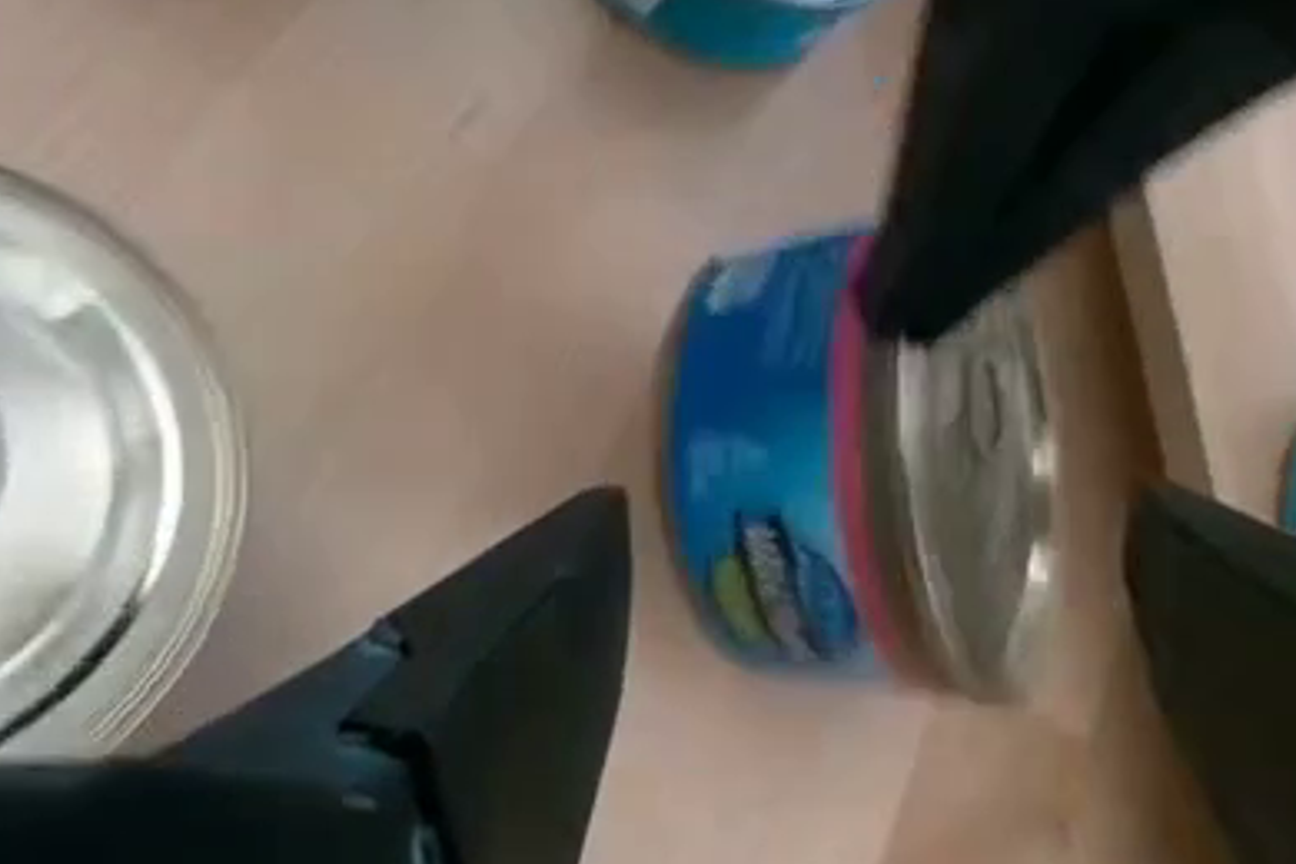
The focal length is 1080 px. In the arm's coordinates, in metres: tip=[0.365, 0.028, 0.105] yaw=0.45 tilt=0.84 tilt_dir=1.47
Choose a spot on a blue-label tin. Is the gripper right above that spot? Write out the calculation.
Blue-label tin: pixel (852, 496)
Going straight down, the gripper lands at: (512, 620)
Gap right in the image ~ 0.023 m
Gap up in the image ~ 0.012 m
Image right, in the arm's axes = (cos(yaw), sin(yaw)) = (cos(0.45), sin(0.45)) = (0.900, 0.435)
Image up, in the arm's axes = (-sin(yaw), cos(yaw)) = (-0.435, 0.900)
Move = gap right * image right + gap up * image up = 0.023 * (0.900, 0.435) + 0.012 * (-0.435, 0.900) = (0.015, 0.021) m
Goal = tip + move = (0.365, 0.028) + (0.015, 0.021) = (0.380, 0.049) m
Length of the move = sqrt(0.015**2 + 0.021**2) = 0.026 m
Lined up (within 0.02 m)? 0.026 >= 0.02, so no
